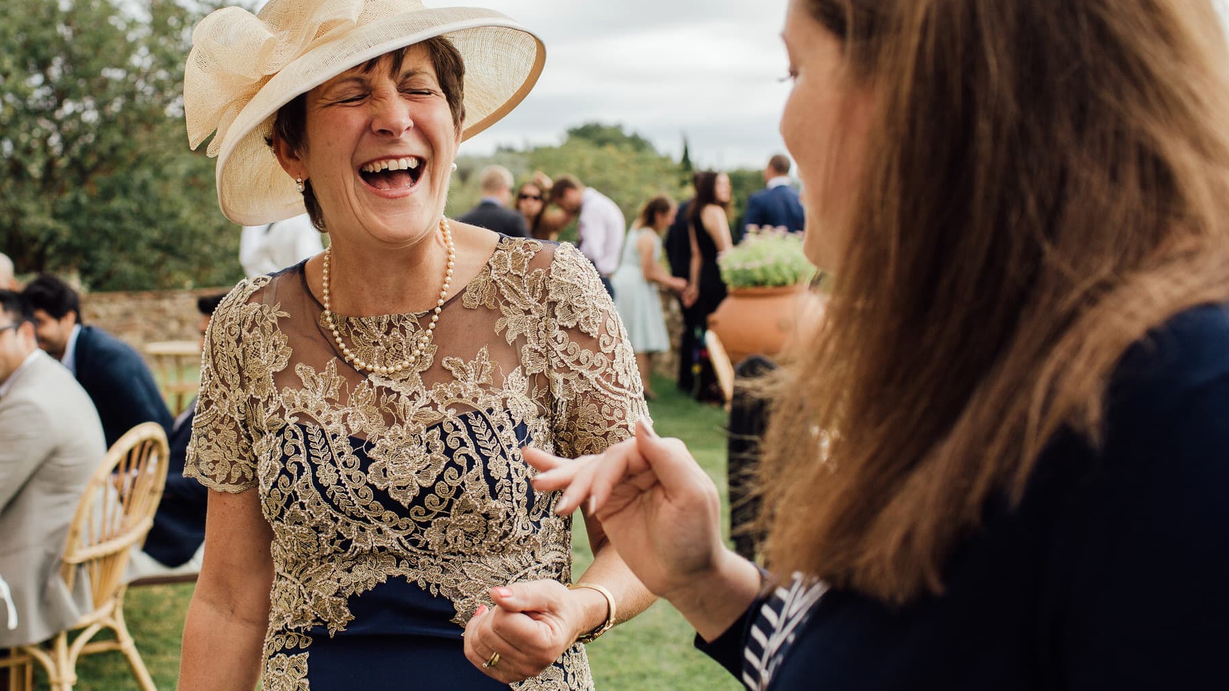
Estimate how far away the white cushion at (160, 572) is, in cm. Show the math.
Opposite edges: (127, 567), (202, 562)
Real size ≈ 33.2 cm
Apparent size = √((202 - 127)² + (567 - 562)²) = 75 px
Focal length ≈ 1050 px
Distance = focal length × real size / apparent size = 1050 × 33.2 / 75 = 464.8 cm
